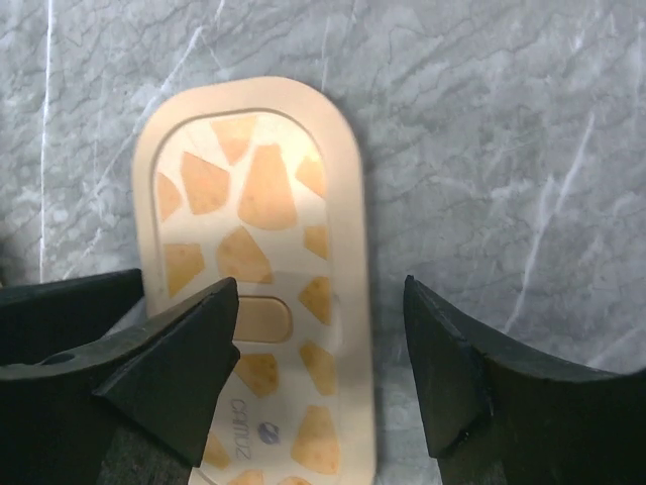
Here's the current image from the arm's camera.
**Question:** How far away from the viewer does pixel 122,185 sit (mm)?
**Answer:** 187mm

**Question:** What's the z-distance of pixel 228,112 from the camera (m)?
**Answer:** 0.154m

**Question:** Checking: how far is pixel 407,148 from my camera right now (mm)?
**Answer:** 145mm

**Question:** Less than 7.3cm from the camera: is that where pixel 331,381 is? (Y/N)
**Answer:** N

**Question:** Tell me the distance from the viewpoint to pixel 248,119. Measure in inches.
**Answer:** 6.0in

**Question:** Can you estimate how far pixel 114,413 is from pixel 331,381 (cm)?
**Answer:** 9.7cm

